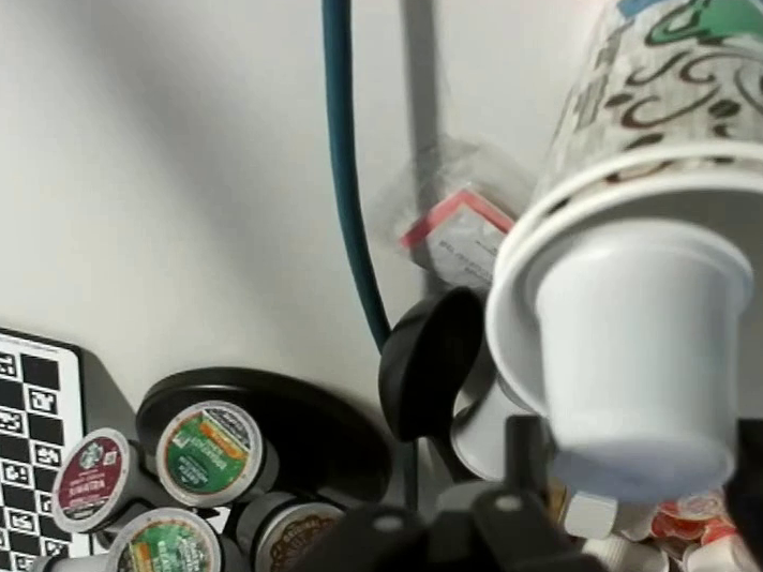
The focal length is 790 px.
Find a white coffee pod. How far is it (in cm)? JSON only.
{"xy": [641, 349], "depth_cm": 15.1}
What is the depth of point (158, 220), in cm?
33.8
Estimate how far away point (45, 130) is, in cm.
31.0
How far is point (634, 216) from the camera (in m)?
0.159
